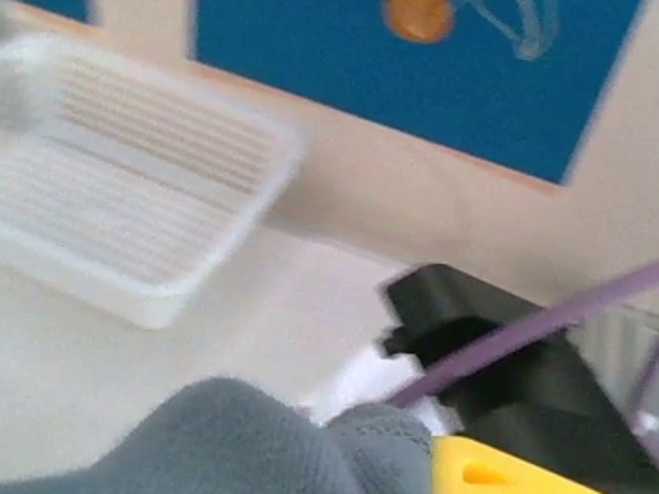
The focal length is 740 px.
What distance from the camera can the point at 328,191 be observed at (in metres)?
0.838

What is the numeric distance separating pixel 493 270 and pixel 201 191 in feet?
1.104

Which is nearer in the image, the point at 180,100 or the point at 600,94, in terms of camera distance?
the point at 600,94

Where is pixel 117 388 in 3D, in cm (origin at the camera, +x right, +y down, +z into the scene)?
(-17.6, 11.8, 65.0)

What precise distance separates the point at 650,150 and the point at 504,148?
5.56 inches

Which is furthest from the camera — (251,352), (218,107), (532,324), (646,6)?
(218,107)

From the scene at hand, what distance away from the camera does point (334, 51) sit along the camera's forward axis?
72.4 cm

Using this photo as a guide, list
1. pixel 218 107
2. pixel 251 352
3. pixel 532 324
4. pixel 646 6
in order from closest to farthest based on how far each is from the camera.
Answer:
1. pixel 532 324
2. pixel 646 6
3. pixel 251 352
4. pixel 218 107

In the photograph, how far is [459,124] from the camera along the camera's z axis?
0.724 meters

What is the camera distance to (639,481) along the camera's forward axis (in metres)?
0.242

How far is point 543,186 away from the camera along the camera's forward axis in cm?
73.5

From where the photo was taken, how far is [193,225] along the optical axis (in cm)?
78.7

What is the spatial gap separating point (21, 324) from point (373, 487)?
664mm

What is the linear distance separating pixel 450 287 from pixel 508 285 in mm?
599

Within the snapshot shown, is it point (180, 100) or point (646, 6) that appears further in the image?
point (180, 100)

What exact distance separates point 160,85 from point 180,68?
3.0 cm

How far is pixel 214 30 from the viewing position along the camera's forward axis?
759 mm

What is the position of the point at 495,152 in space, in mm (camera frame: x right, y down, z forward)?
(168, -96, 729)

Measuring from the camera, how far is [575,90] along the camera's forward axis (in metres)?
0.657

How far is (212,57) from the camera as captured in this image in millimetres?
780

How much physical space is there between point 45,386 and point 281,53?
37.5cm

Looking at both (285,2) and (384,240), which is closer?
(285,2)

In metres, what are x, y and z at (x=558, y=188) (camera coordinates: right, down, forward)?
(0.234, -0.060, 0.730)
